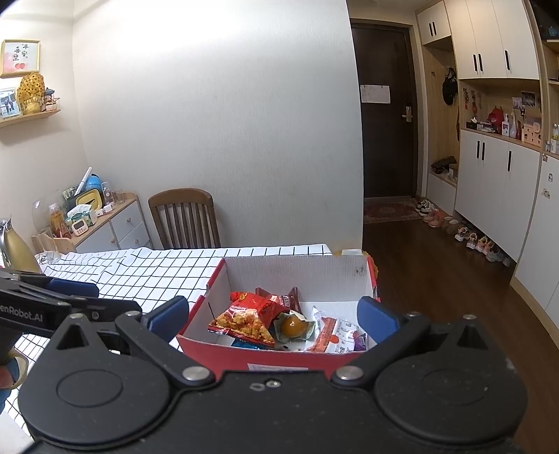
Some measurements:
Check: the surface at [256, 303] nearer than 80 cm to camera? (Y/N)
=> Y
